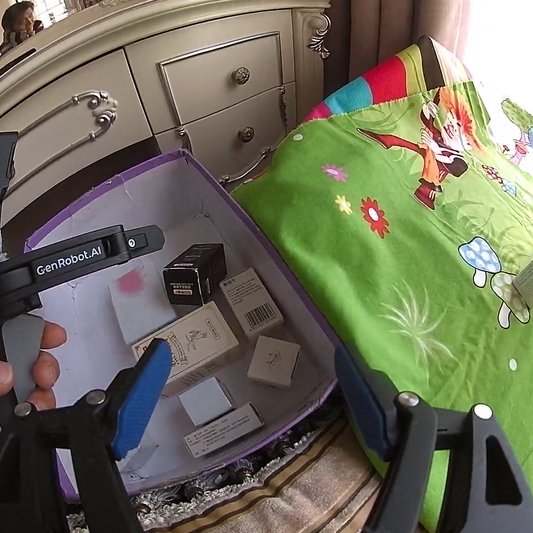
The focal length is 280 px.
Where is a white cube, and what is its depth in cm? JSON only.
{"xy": [204, 400], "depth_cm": 22.1}
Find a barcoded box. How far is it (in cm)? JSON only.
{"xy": [254, 303], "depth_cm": 27.3}
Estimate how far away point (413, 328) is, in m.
0.172
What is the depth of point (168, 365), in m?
0.106
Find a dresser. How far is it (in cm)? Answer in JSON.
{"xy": [204, 77], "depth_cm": 32.4}
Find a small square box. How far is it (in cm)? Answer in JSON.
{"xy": [274, 362], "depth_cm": 23.7}
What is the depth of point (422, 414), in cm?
6.0
